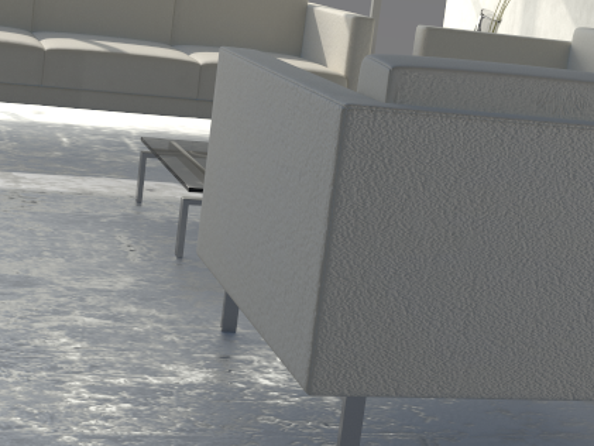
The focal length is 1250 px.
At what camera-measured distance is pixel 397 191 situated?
1.83 metres

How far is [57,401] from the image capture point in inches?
84.4

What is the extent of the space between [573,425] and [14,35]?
2.83 meters

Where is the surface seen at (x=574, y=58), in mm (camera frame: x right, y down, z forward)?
(1040, -616, 4670)

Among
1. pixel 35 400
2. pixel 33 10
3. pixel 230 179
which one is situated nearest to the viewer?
pixel 35 400

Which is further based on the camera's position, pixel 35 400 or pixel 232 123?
pixel 232 123

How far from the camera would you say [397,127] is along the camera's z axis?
180cm

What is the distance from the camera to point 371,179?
5.95 ft

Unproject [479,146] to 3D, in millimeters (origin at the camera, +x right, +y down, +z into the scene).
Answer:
(268, -114, 1848)

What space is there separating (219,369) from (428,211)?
0.72 metres

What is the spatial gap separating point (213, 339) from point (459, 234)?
33.4 inches

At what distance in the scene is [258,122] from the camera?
219 centimetres

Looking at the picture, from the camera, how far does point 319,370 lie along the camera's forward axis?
6.11 ft

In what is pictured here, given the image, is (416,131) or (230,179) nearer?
(416,131)

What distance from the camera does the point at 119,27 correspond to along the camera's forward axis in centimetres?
503

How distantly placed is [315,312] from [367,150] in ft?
0.83

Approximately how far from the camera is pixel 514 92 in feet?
6.29

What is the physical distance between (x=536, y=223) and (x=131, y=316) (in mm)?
1055

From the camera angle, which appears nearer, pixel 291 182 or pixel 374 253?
pixel 374 253

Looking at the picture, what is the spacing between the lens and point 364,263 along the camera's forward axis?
1841 millimetres

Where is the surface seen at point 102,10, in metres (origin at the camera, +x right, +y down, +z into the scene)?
(-0.79, -0.86, 4.99)

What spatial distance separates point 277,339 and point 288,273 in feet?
0.38

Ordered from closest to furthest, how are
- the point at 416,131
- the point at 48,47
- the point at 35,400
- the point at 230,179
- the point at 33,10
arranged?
the point at 416,131 → the point at 35,400 → the point at 230,179 → the point at 48,47 → the point at 33,10
